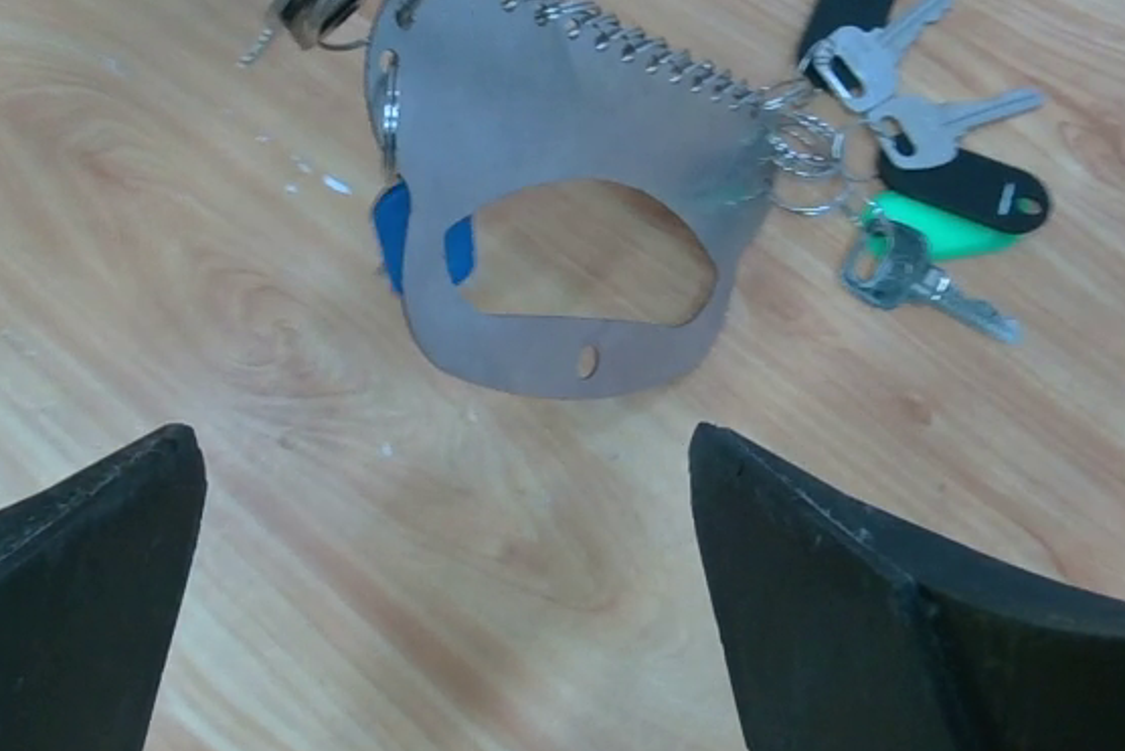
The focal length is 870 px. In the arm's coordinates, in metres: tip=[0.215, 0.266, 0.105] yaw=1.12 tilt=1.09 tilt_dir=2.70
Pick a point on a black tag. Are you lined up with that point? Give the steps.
Black tag: at (978, 187)
Where the gripper would land if it went straight down: (435, 479)
Error right in the image: about 0.157 m
Error up in the image: about 0.082 m
Image right, in the arm's axes = (cos(yaw), sin(yaw)) = (cos(1.12), sin(1.12)) = (0.436, 0.900)
Image up, in the arm's axes = (-sin(yaw), cos(yaw)) = (-0.900, 0.436)
Move = error right * image right + error up * image up = 0.157 * (0.436, 0.900) + 0.082 * (-0.900, 0.436) = (-0.005, 0.177) m
New position = tip + move = (0.215, 0.266) + (-0.005, 0.177) = (0.210, 0.443) m
Length of the move = sqrt((-0.005)^2 + 0.177^2) = 0.177 m
Lined up (within 0.02 m)? 0.177 >= 0.02, so no
